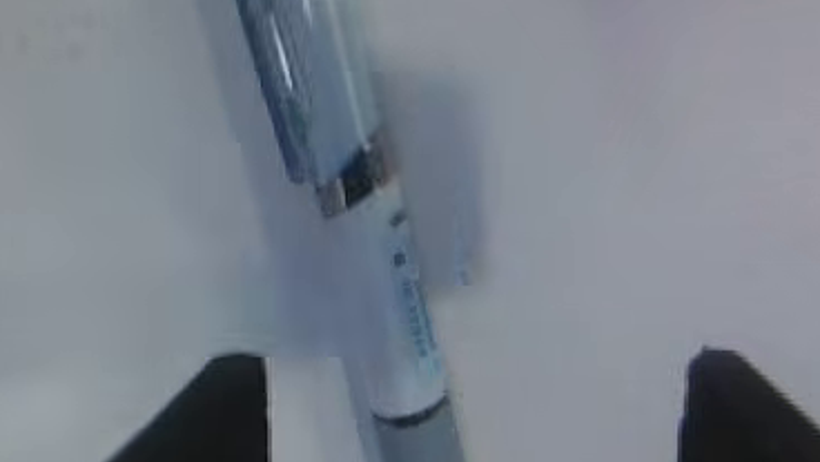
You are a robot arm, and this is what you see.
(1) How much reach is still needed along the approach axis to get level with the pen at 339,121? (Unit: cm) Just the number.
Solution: 3.2
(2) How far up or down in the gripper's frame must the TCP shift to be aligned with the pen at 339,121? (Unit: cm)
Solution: up: 2.5
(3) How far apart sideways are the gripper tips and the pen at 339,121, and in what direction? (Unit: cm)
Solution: left: 1.8
